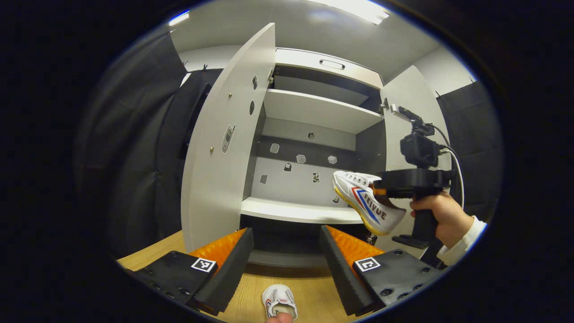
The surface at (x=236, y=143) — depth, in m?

The depth is 0.288 meters.

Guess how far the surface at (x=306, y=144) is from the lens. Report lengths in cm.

I'd say 67.8 centimeters.

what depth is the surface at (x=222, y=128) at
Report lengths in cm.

About 20.6 centimeters.

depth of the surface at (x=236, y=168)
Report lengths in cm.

It's about 31.6 centimeters away.

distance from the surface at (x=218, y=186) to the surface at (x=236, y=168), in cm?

The distance is about 9.7 centimeters.

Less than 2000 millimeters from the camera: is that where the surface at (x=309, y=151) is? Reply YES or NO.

YES.

